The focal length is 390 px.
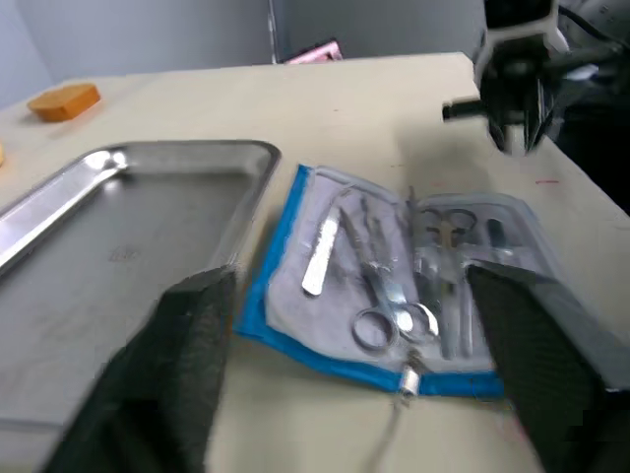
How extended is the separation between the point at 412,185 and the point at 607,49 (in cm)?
15.7

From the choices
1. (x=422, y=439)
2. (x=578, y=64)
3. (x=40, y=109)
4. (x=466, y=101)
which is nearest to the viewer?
(x=422, y=439)

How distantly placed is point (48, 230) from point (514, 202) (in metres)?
0.379

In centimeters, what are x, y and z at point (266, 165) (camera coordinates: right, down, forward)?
(-4.8, -6.7, 36.7)

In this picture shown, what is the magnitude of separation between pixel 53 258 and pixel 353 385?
0.843 feet

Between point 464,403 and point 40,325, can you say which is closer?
point 464,403

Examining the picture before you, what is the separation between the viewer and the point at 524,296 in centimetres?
7.4

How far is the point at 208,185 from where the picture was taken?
367 mm

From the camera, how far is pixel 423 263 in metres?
0.248

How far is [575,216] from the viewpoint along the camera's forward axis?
11.00 inches

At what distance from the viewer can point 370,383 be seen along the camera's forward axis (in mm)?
184

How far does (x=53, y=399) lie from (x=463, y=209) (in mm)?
282

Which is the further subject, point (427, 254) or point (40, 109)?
point (40, 109)

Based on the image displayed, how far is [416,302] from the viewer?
221 mm

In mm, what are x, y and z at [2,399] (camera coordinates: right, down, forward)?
(-165, 86, 200)

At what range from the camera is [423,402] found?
0.178m

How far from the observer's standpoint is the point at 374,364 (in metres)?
0.191

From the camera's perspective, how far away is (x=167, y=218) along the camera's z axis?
1.080 ft

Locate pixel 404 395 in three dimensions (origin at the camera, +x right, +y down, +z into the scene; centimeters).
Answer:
(4.1, 7.5, 18.1)

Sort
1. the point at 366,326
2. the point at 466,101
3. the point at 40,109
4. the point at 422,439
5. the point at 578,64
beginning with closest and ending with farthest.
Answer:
the point at 422,439
the point at 366,326
the point at 578,64
the point at 466,101
the point at 40,109

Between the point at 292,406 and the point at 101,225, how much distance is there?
249 millimetres

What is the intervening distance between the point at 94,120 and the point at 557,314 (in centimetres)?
65.9
